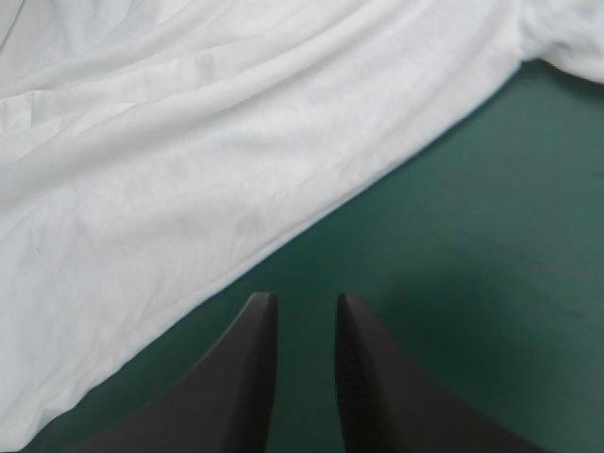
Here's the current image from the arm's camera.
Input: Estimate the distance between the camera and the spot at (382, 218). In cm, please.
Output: 21.8 cm.
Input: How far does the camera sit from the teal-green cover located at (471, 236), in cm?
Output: 20.3 cm.
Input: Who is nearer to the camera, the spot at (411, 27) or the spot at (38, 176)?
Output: The spot at (411, 27).
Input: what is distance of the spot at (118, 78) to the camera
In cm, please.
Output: 26.6 cm.
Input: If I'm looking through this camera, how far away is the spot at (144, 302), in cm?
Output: 24.9 cm.
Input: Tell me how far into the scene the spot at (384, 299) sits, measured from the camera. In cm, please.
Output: 21.1 cm.
